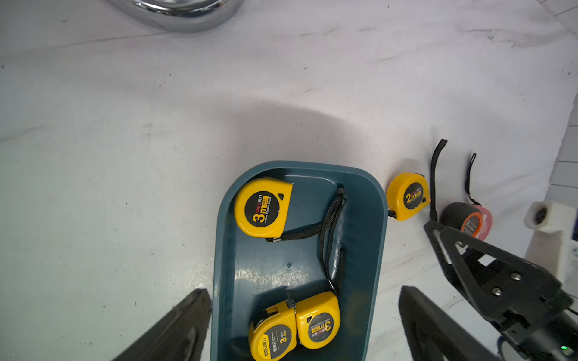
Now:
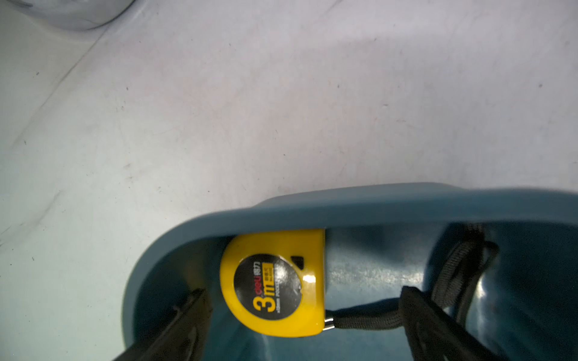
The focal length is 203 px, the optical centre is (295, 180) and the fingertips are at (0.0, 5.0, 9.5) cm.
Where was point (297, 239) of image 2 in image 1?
[282, 185]
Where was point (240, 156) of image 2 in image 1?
[244, 141]
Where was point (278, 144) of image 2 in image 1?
[268, 141]
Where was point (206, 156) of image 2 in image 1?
[221, 136]
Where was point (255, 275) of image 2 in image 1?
[258, 202]
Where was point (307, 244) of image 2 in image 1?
[286, 188]
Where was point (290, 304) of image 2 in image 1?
[272, 218]
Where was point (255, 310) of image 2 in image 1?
[252, 221]
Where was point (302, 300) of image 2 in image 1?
[278, 216]
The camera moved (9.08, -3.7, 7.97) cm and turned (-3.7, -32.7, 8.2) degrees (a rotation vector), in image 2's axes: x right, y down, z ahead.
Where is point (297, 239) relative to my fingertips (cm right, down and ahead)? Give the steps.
Same point in image 1: (282, 185)
Lens distortion: small
With the camera's turn undone = (282, 185) rotated by (3.7, 32.7, -8.2) degrees = (407, 164)
Parallax in x = 407 − 297 = 110 px
Pixels from centre = 407 − 295 = 112 px
Depth = (focal length × move right − pixels from centre × move ahead) ÷ parallax = (203 × 9.08 − 112 × 7.97) ÷ 110 = (1843.24 − 892.64) ÷ 110 = 950.6 ÷ 110 = 8.6 cm
Right of the camera = (x − centre x) × depth ÷ focal length = (297 − 295) × 8.6 ÷ 203 = 0.1 cm
Down from the camera = (y − centre y) × depth ÷ focal length = (239 − 180) × 8.6 ÷ 203 = 2.5 cm
From the fingertips = (right, down, depth) − fingertips = (0.1, 2.5, 8.6) − (0.0, 5.0, 9.5) = (0.1, -2.5, -0.9) cm
Between the fingers? no
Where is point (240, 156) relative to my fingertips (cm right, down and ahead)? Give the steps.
Same point in image 1: (244, 141)
Lens distortion: small
With the camera's turn undone = (244, 141) rotated by (3.7, 32.7, -8.2) degrees = (357, 126)
Parallax in x = 357 − 240 = 117 px
Pixels from centre = 357 − 295 = 62 px
Depth = (focal length × move right − pixels from centre × move ahead) ÷ parallax = (203 × 9.08 − 62 × 7.97) ÷ 117 = (1843.24 − 494.14) ÷ 117 = 1349.1 ÷ 117 = 11.5 cm
Right of the camera = (x − centre x) × depth ÷ focal length = (240 − 295) × 11.5 ÷ 203 = -3.1 cm
Down from the camera = (y − centre y) × depth ÷ focal length = (156 − 180) × 11.5 ÷ 203 = -1.4 cm
From the fingertips = (right, down, depth) − fingertips = (-3.1, -1.4, 11.5) − (0.0, 5.0, 9.5) = (-3.1, -6.4, 2.0) cm
Between the fingers? no
